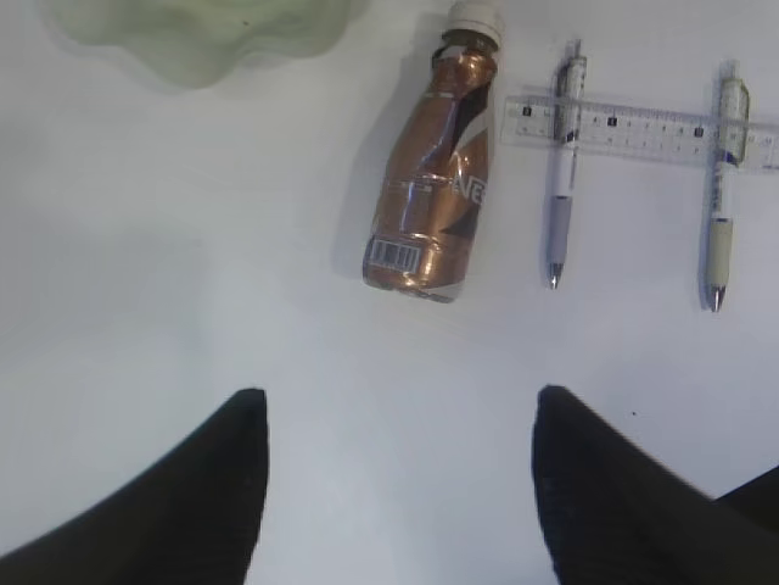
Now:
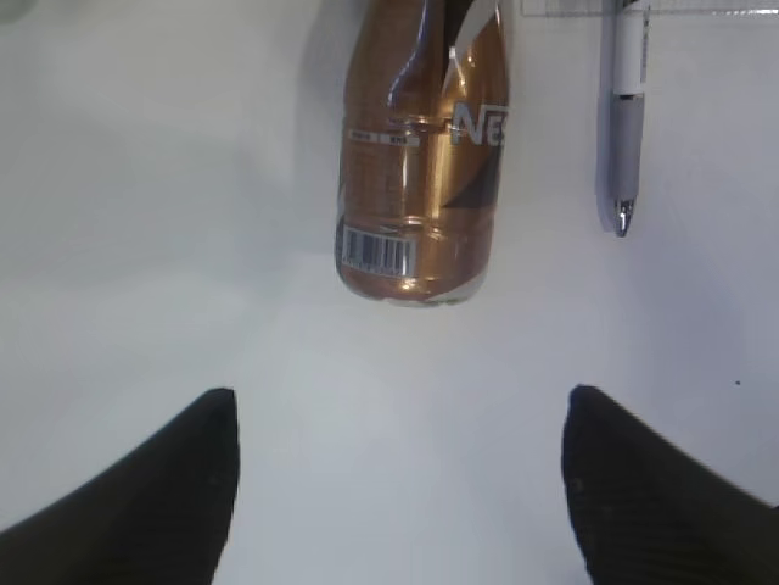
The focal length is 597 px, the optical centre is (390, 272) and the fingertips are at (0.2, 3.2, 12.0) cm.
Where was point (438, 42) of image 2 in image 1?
[449, 138]
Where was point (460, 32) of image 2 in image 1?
[463, 134]
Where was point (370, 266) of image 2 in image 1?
[388, 263]
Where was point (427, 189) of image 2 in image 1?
[432, 218]
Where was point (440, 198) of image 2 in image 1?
[439, 225]
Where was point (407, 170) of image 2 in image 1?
[421, 205]
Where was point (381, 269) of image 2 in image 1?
[395, 266]
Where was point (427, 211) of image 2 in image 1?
[431, 232]
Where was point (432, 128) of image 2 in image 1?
[440, 182]
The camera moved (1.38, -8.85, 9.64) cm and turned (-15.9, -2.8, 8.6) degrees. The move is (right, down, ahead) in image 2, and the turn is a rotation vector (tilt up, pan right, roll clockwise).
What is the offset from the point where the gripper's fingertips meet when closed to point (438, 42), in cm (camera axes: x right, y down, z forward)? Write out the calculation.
Match in image 1: (449, 138)
Lens distortion: small
With the camera's turn undone = (449, 138) rotated by (15.9, 2.8, -8.6) degrees = (450, -65)
Disparity in y = -65 - 42 = -107 px
Pixels from centre = -65 - 272 = -337 px
Depth = (focal length × move down - pixels from centre × move ahead) / disparity = (597 × (-8.85) - (-337) × 9.64) / (-107) = (-5283.45 - (-3248.68)) / (-107) = -2034.77 / (-107) = 19.0 cm
Right of the camera = (x - centre x) × depth / focal length = (438 - 390) × 19.0 / 597 = 1.5 cm
Down from the camera = (y - centre y) × depth / focal length = (42 - 272) × 19.0 / 597 = -7.3 cm
Offset = (right, down, depth) - fingertips = (1.5, -7.3, 19.0) - (0.2, 3.2, 12.0) = (1.3, -10.5, 7.0) cm
Between the fingers? no
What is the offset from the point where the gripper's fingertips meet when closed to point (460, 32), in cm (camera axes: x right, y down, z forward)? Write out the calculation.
Match in image 1: (463, 134)
Lens distortion: small
With the camera's turn undone = (463, 134) rotated by (15.9, 2.8, -8.6) degrees = (465, -72)
Disparity in y = -72 - 32 = -104 px
Pixels from centre = -72 - 272 = -344 px
Depth = (focal length × move down - pixels from centre × move ahead) / disparity = (597 × (-8.85) - (-344) × 9.64) / (-104) = (-5283.45 - (-3316.16)) / (-104) = -1967.29 / (-104) = 18.9 cm
Right of the camera = (x - centre x) × depth / focal length = (460 - 390) × 18.9 / 597 = 2.2 cm
Down from the camera = (y - centre y) × depth / focal length = (32 - 272) × 18.9 / 597 = -7.6 cm
Offset = (right, down, depth) - fingertips = (2.2, -7.6, 18.9) - (0.2, 3.2, 12.0) = (2.0, -10.8, 6.9) cm
Between the fingers? no
